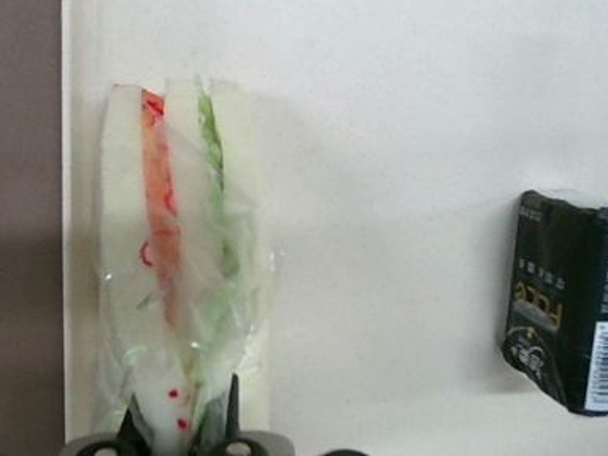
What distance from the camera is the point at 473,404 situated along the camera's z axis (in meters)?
0.278

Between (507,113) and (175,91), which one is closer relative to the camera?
(175,91)

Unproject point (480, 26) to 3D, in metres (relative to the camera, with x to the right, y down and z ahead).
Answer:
(0.070, -0.081, 0.247)

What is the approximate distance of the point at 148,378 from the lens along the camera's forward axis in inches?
5.96

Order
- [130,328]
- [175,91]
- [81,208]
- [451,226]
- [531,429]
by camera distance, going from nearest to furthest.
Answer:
[130,328], [175,91], [81,208], [451,226], [531,429]

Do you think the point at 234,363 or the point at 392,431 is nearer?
the point at 234,363

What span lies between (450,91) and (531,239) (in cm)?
6.7

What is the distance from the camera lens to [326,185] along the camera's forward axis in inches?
9.89

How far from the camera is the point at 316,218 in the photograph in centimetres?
25.3

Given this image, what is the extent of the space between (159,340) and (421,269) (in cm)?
13.7

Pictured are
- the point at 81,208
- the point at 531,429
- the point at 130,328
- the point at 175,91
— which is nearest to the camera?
the point at 130,328

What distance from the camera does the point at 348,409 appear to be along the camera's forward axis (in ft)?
0.890

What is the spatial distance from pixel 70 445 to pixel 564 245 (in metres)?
0.179

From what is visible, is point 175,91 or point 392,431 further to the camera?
point 392,431

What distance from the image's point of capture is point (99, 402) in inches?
6.46

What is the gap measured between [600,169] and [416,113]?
83 millimetres

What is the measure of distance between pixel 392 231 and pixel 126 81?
12.3 cm

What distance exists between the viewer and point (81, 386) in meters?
0.249

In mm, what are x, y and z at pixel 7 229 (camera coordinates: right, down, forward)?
(-120, 1, 242)

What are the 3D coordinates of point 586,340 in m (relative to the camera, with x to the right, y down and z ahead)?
(0.096, 0.038, 0.218)

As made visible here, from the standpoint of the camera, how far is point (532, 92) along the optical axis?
0.254m

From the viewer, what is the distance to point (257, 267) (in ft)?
0.587

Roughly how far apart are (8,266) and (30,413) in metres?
0.065
